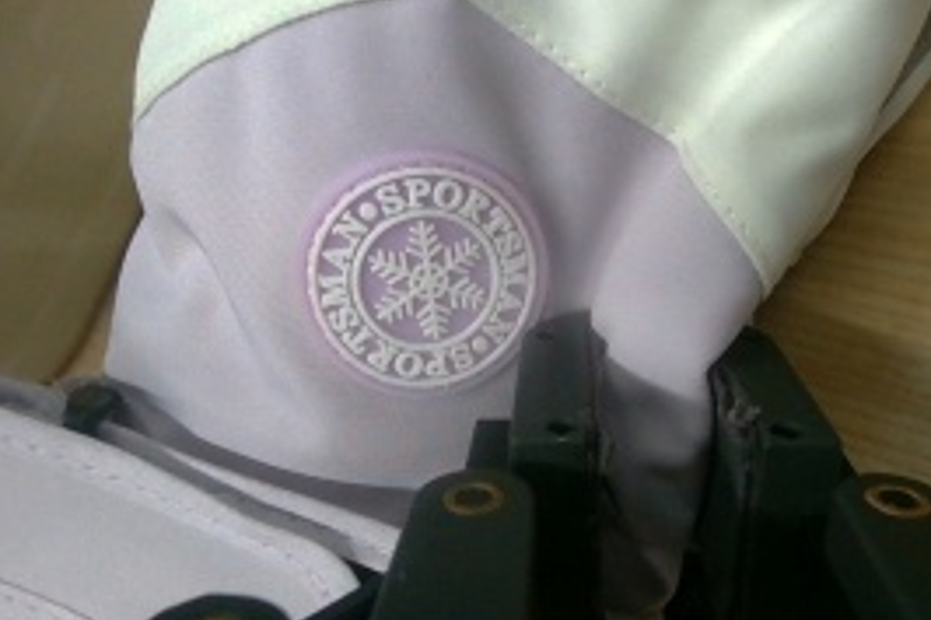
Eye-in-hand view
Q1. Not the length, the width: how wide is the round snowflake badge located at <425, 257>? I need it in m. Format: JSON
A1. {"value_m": 0.028}

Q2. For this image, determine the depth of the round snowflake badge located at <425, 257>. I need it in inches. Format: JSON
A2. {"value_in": 3.6}

